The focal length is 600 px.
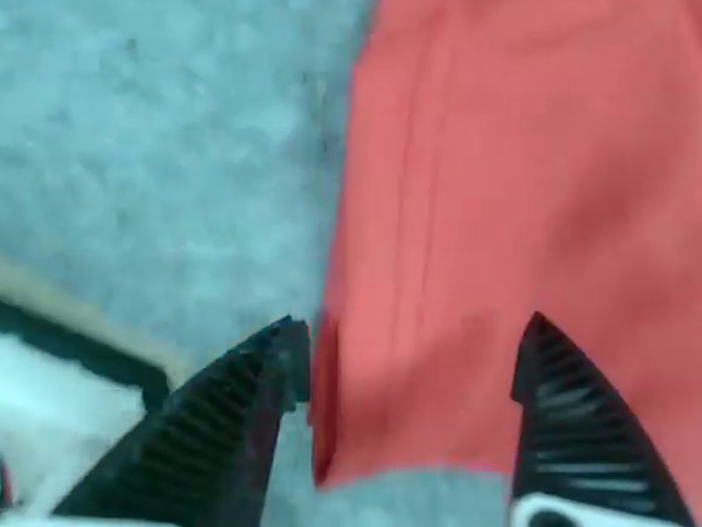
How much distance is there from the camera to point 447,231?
12.5 cm

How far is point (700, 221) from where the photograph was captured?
12.4cm

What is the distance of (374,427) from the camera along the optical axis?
0.478 ft

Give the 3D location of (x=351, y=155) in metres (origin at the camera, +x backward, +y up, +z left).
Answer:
(-0.121, 0.022, 0.000)

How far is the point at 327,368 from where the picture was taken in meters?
0.144

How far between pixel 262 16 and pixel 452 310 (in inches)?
2.79

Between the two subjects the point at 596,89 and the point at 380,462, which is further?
the point at 380,462

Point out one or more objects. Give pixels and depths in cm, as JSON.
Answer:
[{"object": "red shirt", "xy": [552, 143], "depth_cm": 12.0}]

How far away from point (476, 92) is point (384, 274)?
1.61 inches

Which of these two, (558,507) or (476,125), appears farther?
(476,125)

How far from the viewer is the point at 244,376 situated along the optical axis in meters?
0.111

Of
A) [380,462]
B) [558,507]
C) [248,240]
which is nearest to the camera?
[558,507]

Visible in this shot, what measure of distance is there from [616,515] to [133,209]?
0.105 meters

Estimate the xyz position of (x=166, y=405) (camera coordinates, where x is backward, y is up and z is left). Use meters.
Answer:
(-0.102, -0.024, 0.031)

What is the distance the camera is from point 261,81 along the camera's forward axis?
0.116 m

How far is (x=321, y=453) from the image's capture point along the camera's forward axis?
15.4 centimetres

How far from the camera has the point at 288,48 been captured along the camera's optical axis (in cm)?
11.3

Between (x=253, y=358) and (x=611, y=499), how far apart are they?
0.066 m
